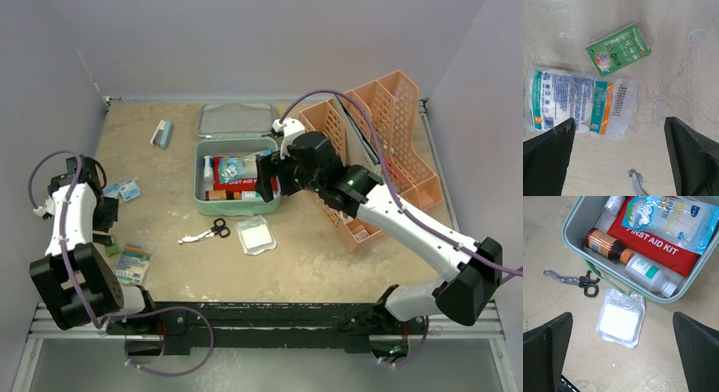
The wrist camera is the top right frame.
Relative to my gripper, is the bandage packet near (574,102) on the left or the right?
Left, judging by the image.
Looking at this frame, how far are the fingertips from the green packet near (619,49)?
3.0 in away.
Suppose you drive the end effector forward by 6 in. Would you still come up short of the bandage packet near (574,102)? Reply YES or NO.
NO
